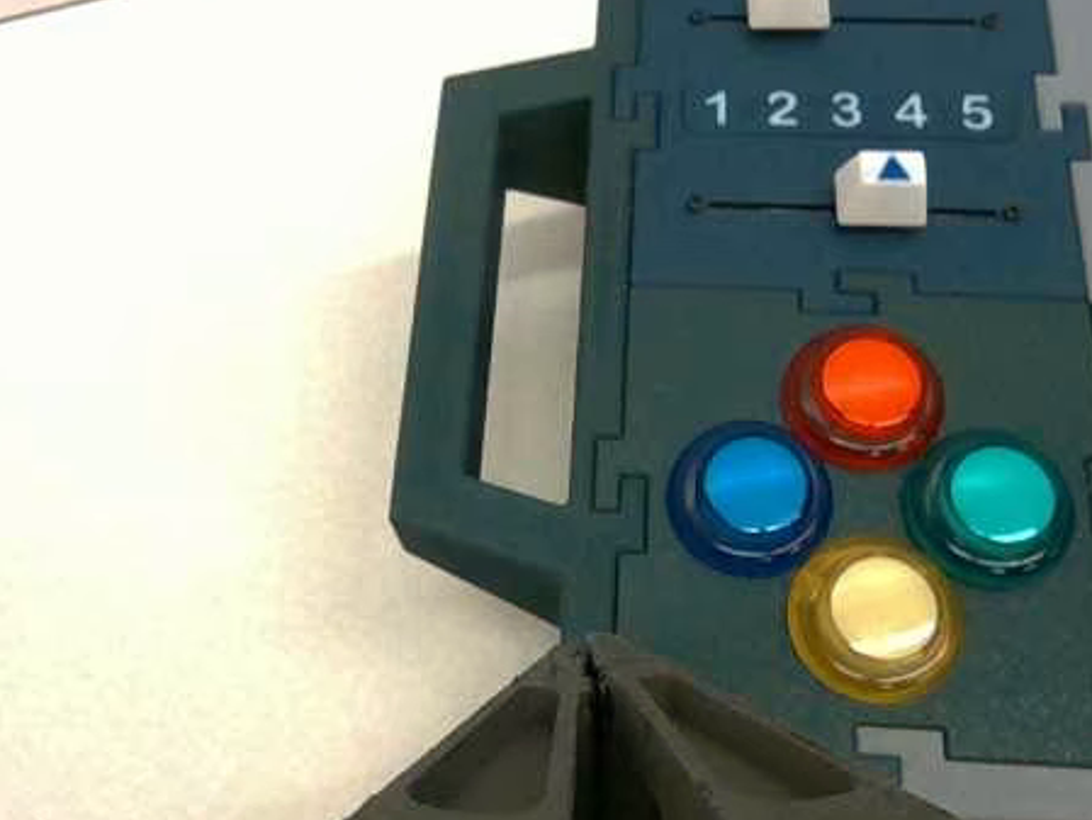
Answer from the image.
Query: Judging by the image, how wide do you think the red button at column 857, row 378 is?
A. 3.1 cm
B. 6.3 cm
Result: A
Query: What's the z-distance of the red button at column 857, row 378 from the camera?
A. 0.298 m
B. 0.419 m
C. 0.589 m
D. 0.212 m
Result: D
